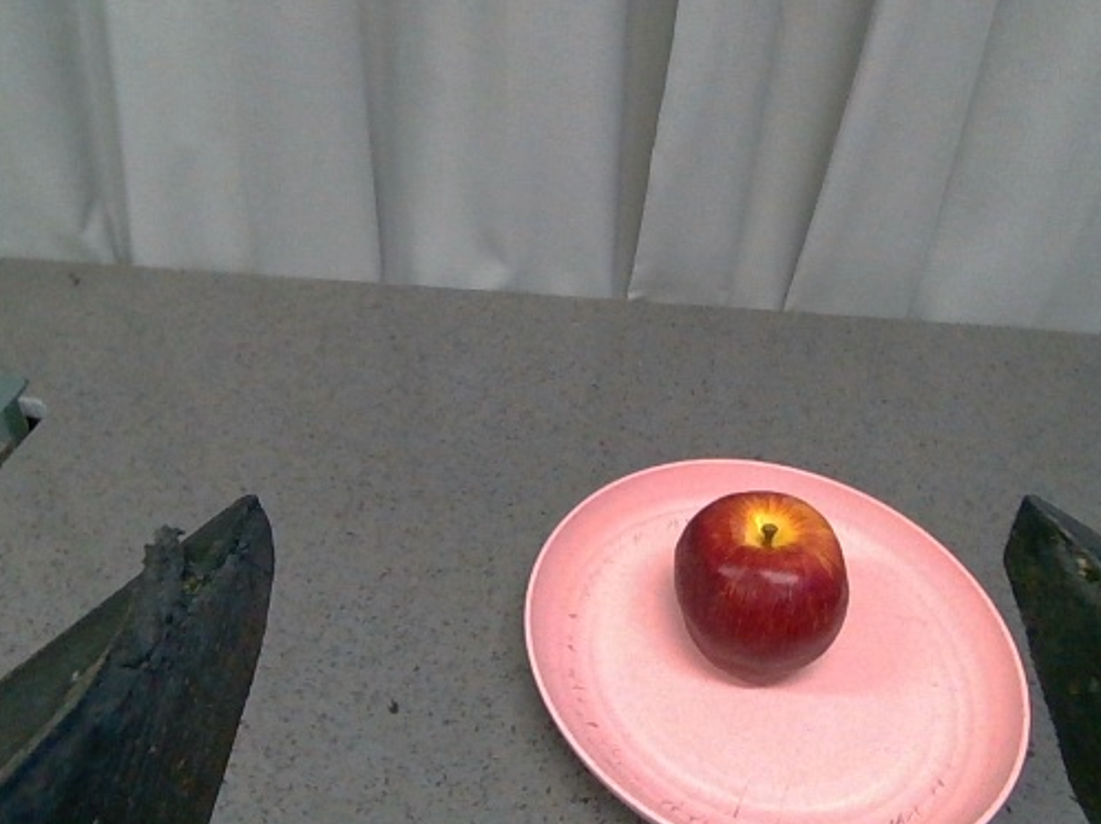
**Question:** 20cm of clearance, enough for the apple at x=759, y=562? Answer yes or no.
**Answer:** Yes.

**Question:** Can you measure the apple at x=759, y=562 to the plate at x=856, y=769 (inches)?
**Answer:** 3.8in.

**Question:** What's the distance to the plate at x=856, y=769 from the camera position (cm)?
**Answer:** 37.2cm.

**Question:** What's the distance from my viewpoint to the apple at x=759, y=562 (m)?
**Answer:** 0.378m.

